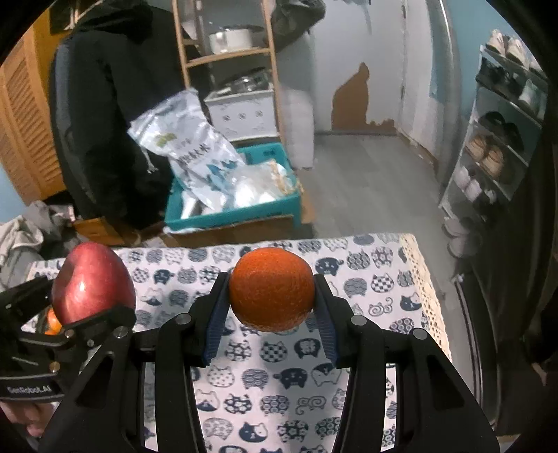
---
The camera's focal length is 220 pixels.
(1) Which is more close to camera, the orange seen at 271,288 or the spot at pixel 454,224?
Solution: the orange seen at 271,288
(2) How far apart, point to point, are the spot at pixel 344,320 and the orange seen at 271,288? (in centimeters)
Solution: 4 cm
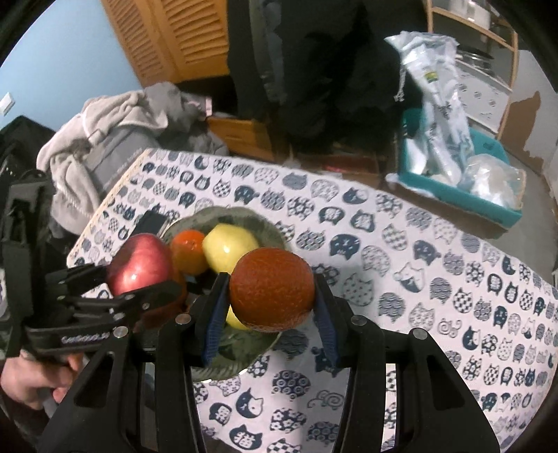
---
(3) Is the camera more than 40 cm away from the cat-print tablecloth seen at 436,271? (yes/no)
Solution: no
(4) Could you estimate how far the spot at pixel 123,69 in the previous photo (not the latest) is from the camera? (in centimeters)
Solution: 37 cm
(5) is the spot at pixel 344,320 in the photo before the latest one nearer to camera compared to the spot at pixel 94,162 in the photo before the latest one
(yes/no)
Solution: yes
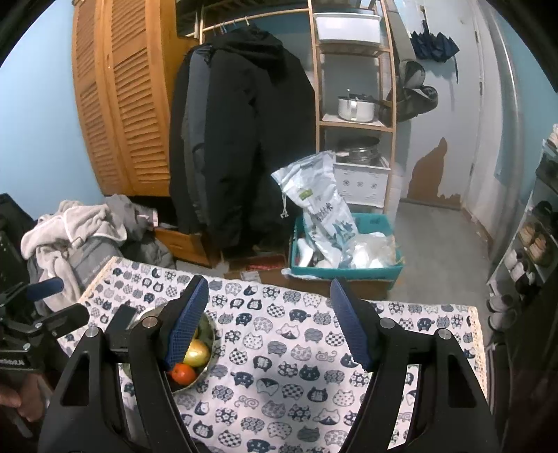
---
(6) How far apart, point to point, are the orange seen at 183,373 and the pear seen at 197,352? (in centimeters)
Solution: 5 cm
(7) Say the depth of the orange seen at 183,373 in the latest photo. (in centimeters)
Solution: 31 cm
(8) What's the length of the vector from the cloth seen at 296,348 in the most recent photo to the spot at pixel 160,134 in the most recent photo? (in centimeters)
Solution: 83 cm
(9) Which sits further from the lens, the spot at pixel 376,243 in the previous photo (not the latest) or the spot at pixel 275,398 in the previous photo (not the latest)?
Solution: the spot at pixel 376,243 in the previous photo (not the latest)
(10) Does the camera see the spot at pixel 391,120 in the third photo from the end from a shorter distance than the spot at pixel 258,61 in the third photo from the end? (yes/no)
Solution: no
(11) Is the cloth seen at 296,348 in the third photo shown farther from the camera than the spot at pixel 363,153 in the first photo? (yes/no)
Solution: no
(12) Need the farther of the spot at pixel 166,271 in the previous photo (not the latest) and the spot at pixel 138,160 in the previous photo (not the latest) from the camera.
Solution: the spot at pixel 138,160 in the previous photo (not the latest)
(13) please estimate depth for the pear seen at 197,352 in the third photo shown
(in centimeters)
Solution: 35 cm
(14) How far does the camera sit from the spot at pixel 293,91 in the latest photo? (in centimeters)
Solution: 70 cm
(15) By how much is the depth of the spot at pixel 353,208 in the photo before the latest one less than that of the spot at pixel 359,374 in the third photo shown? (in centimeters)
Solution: 4 cm
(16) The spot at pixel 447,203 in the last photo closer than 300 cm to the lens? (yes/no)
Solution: yes
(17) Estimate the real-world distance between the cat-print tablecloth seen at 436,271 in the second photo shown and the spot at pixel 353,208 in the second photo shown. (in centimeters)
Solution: 15 cm
